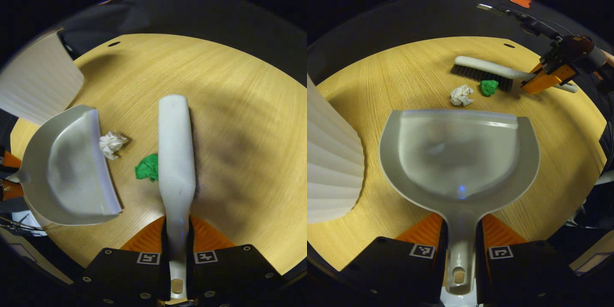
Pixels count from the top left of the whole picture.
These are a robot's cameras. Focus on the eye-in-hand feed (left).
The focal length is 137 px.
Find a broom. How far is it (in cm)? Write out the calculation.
Pixel: (176, 149)
Edges: (161, 197), (193, 196)
Size in pixels = sqrt((193 - 161)^2 + (197 - 196)^2) = 32 px
Real size: about 2.7 cm
Distance = focal length * real size / size in pixels = 137 * 2.7 / 32 = 11.6 cm
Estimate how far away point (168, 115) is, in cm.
12.7
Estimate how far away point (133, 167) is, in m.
0.188
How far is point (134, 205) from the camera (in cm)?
17.6
